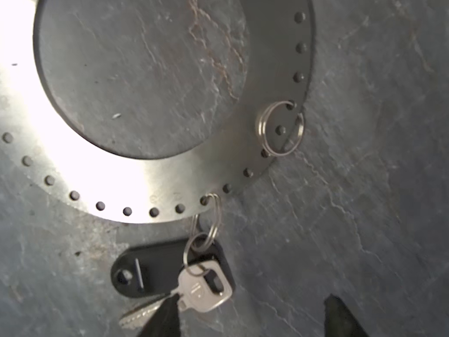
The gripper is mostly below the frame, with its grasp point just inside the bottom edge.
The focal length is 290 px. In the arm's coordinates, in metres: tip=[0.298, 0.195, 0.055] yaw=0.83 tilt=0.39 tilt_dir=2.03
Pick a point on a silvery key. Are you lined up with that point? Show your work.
Silvery key: pixel (204, 289)
Going straight down, the gripper lands at: (237, 254)
Error right in the picture ≈ -0.015 m
Error up in the picture ≈ -0.014 m
Picture right, in the arm's axes = (cos(yaw), sin(yaw)) = (cos(0.83), sin(0.83)) = (0.675, 0.738)
Picture up, in the arm's axes = (-sin(yaw), cos(yaw)) = (-0.738, 0.675)
Move = error right · picture right + error up · picture up = -0.015 · (0.675, 0.738) + (-0.014) · (-0.738, 0.675) = (0.000, -0.021) m
Goal = tip + move = (0.298, 0.195) + (0.000, -0.021) = (0.298, 0.174) m
Distance to move = √(0.000² + (-0.021)²) = 0.021 m
Lined up (within 0.02 m)? 0.021 ≥ 0.02, so no
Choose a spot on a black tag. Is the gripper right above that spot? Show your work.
Black tag: pixel (145, 271)
Going straight down, the gripper lands at: (237, 254)
Error right in the picture ≈ -0.042 m
Error up in the picture ≈ -0.004 m
Picture right, in the arm's axes = (cos(yaw), sin(yaw)) = (cos(0.83), sin(0.83)) = (0.675, 0.738)
Picture up, in the arm's axes = (-sin(yaw), cos(yaw)) = (-0.738, 0.675)
Move = error right · picture right + error up · picture up = -0.042 · (0.675, 0.738) + (-0.004) · (-0.738, 0.675) = (-0.025, -0.034) m
Goal = tip + move = (0.298, 0.195) + (-0.025, -0.034) = (0.273, 0.161) m
Distance to move = √((-0.025)² + (-0.034)²) = 0.042 m
Lined up (within 0.02 m)? 0.042 ≥ 0.02, so no
